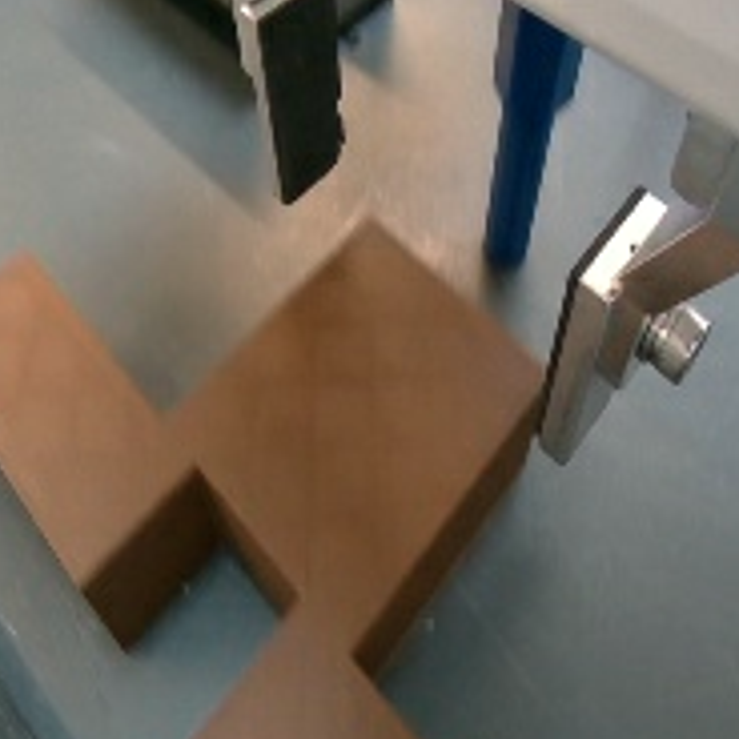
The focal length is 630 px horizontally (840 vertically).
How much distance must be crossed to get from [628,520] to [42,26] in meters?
0.272

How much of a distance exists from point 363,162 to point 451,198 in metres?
0.034

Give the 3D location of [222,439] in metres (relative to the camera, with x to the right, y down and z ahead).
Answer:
(-0.033, 0.012, 0.142)

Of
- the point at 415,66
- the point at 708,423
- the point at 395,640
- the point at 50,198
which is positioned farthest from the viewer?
the point at 415,66

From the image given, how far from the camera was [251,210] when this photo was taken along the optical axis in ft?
0.721

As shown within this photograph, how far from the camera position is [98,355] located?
0.153 m

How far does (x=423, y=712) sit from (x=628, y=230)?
91mm

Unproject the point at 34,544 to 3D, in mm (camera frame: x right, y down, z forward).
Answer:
(-87, 34, 163)

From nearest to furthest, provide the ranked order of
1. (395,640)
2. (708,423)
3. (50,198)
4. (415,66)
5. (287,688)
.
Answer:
1. (287,688)
2. (395,640)
3. (708,423)
4. (50,198)
5. (415,66)

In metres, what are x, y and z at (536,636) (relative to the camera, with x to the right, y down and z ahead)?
(0.041, 0.049, 0.150)

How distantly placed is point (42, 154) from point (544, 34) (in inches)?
7.12

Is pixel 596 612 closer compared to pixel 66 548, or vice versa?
pixel 66 548

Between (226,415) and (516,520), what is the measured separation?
7.8 cm

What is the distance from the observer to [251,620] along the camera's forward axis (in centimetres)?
15.3

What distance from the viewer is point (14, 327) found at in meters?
0.157

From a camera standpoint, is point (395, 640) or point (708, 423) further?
point (708, 423)

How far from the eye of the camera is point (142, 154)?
0.234 metres

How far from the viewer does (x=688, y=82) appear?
0.065 metres

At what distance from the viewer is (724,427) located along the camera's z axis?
0.177 m

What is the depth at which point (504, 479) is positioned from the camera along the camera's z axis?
0.161 meters

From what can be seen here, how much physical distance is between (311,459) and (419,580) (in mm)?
31

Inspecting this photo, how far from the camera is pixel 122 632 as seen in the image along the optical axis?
0.145 metres

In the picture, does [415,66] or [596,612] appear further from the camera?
[415,66]
